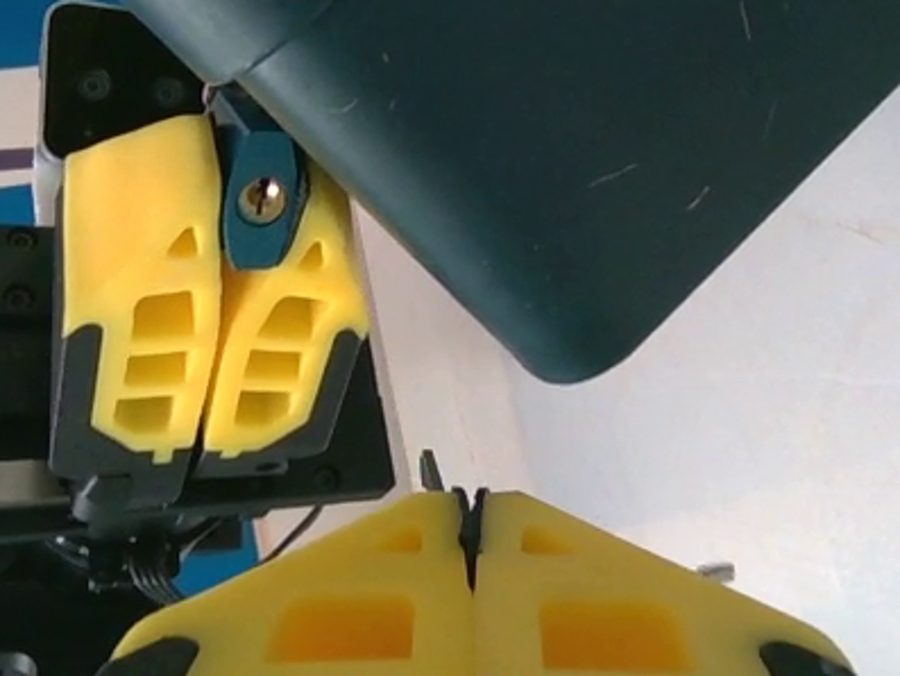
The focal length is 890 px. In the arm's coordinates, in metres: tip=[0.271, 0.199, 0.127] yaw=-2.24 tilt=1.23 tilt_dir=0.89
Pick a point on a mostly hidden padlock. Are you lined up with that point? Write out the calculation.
Mostly hidden padlock: pixel (261, 196)
Spot straight below the gripper: right of the picture
Gap right in the picture ≈ -0.068 m
Gap up in the picture ≈ 0.013 m
Picture right, in the arm's axes = (cos(yaw), sin(yaw)) = (cos(-2.24), sin(-2.24)) = (-0.620, -0.784)
Picture up, in the arm's axes = (-sin(yaw), cos(yaw)) = (0.784, -0.620)
Move = gap right * picture right + gap up * picture up = -0.068 * (-0.620, -0.784) + 0.013 * (0.784, -0.620) = (0.052, 0.045) m
New position = tip + move = (0.271, 0.199) + (0.052, 0.045) = (0.323, 0.244) m
Distance to move = sqrt(0.052^2 + 0.045^2) = 0.069 m
Lined up (within 0.02 m)? 0.069 >= 0.02, so no
